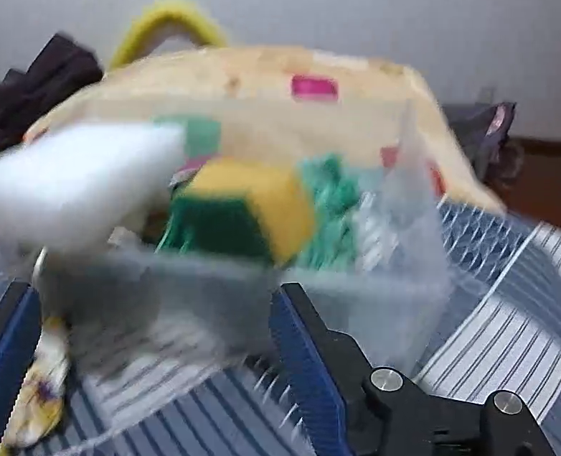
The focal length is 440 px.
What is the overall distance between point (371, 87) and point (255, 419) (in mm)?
717

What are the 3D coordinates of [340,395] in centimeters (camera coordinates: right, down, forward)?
(1.3, 3.2, 8.3)

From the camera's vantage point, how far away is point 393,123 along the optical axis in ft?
0.982

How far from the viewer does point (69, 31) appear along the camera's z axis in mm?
1414

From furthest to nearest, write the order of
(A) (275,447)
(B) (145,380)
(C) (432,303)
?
(B) (145,380) → (A) (275,447) → (C) (432,303)

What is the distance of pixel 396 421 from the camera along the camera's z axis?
7.4 centimetres

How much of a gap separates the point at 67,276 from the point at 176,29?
1.455m

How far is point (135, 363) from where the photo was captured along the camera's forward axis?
9.03 inches

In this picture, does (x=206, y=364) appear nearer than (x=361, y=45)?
Yes

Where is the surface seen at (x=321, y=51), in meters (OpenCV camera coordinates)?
(0.177, -0.634, 1.546)

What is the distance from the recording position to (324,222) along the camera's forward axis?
22.6 cm

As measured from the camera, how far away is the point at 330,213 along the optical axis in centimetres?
22.8

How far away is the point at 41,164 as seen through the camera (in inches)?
7.69

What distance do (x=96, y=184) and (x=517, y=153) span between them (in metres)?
1.785

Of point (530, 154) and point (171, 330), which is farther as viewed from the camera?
point (530, 154)

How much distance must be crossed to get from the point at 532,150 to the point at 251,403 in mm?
2086

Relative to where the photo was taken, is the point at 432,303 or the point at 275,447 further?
the point at 275,447

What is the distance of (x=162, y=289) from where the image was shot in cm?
20.4

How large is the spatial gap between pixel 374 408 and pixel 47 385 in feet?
0.613

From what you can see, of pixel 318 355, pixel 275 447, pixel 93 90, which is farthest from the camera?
pixel 93 90

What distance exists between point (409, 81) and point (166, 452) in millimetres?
826

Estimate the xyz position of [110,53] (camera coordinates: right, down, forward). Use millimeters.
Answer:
(-620, -660, 1489)

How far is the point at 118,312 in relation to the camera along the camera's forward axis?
230 millimetres
